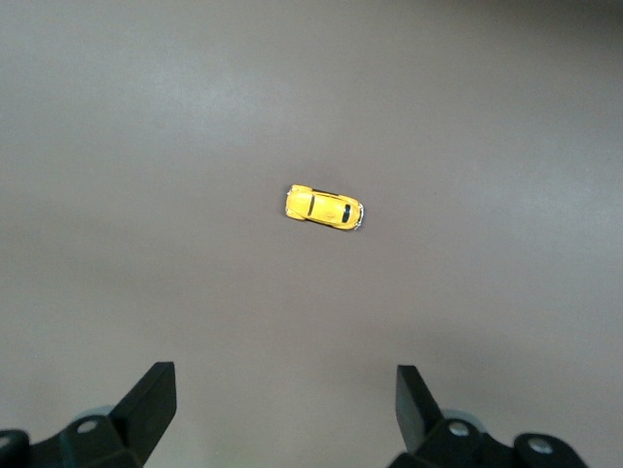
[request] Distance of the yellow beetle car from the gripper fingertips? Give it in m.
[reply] 0.363
